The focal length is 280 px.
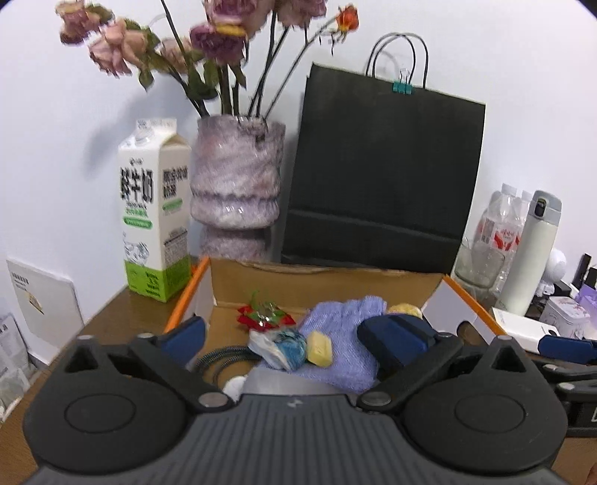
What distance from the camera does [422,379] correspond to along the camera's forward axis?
0.216ft

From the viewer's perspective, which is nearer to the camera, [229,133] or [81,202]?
[229,133]

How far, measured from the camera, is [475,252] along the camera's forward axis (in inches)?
17.91

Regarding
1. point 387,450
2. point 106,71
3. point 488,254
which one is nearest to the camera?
point 387,450

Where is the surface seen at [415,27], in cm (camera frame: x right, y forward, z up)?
(20.8, 33.6, 38.9)

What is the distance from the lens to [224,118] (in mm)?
308

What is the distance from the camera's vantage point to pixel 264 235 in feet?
1.352

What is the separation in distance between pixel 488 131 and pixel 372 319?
432 millimetres

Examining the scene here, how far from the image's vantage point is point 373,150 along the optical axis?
1.106 feet

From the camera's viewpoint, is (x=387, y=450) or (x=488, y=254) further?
(x=488, y=254)

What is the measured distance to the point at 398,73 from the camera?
1.240 ft

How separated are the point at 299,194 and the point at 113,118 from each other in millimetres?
428

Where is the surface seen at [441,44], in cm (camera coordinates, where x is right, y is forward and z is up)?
(25.8, 34.2, 36.5)

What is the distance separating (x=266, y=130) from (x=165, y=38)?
22.7 centimetres

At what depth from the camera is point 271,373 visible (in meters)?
0.179

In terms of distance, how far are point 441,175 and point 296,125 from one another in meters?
0.241

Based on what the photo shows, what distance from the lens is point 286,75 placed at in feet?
1.283

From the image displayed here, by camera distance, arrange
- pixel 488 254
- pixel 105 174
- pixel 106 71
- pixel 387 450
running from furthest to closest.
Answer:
pixel 105 174 > pixel 488 254 > pixel 106 71 > pixel 387 450

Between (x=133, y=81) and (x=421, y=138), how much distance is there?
524 millimetres

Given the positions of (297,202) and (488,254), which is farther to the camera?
(488,254)

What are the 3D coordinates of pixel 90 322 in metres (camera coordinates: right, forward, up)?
(-0.256, 0.270, -0.090)

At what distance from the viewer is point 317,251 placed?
38.1 cm

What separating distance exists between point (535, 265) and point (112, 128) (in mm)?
812
